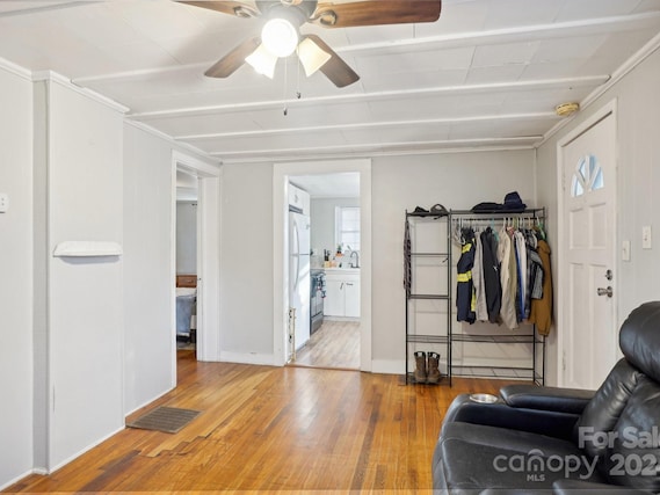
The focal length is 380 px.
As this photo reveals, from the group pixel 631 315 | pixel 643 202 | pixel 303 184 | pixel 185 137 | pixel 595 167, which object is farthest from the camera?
pixel 303 184

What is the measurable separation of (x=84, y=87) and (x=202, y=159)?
160 cm

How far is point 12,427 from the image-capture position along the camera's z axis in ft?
6.68

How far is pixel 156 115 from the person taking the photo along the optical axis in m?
2.76

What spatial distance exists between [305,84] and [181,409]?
2558 mm

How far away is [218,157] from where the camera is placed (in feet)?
13.2

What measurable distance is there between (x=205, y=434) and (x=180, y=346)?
103 inches

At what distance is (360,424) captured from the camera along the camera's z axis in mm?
2723

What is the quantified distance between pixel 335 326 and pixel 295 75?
4577 millimetres

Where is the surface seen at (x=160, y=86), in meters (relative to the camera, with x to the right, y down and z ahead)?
(-1.03, -0.98, 2.29)

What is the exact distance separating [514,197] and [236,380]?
123 inches

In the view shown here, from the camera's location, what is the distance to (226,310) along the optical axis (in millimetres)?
4218

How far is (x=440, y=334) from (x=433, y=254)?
2.64ft

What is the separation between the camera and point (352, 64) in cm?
200

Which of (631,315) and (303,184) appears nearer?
(631,315)

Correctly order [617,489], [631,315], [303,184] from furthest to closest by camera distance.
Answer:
[303,184], [631,315], [617,489]

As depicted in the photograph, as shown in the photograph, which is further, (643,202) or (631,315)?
(643,202)

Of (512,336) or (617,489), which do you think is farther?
(512,336)

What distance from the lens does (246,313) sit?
4.17m

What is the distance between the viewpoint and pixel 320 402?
10.2 feet

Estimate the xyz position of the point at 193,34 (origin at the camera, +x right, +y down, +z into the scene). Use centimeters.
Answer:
(-62, -97, 172)

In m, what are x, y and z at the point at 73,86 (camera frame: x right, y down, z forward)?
(-1.54, -0.97, 2.27)

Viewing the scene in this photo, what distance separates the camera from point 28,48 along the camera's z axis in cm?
187
